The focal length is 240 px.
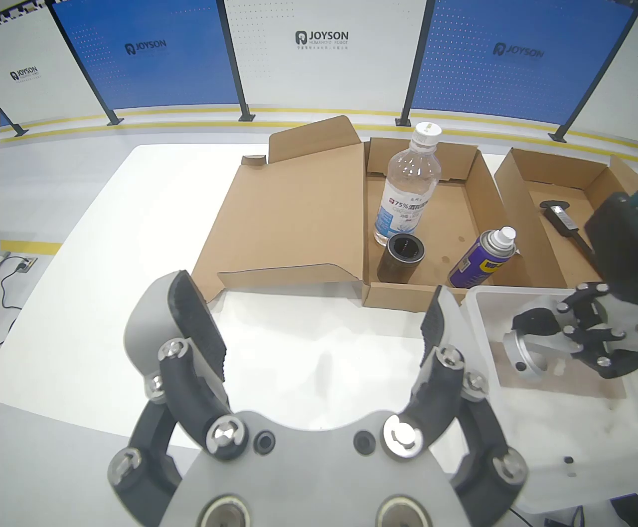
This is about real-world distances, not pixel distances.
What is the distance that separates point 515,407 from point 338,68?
2450mm

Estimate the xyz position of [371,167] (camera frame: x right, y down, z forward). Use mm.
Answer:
(116, -213, 478)

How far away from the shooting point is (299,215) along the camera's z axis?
1.285ft

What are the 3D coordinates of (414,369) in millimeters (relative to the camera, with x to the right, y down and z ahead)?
(130, 123, 304)

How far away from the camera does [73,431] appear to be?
0.271m

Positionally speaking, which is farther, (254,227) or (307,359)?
(254,227)

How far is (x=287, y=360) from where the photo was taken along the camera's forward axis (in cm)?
31.5

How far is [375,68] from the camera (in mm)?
1849

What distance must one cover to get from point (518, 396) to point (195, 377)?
378 mm

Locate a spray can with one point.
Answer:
(481,256)

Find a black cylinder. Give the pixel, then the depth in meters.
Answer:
[401,256], 0.307 meters

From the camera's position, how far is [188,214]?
45.9 centimetres

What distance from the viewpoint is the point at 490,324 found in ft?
1.070

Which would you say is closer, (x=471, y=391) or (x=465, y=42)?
(x=471, y=391)

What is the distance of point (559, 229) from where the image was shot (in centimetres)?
40.7

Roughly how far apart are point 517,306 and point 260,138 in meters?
2.303

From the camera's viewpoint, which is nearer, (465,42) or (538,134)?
(465,42)

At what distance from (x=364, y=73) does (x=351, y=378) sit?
2.415 meters

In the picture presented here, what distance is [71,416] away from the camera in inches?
11.06
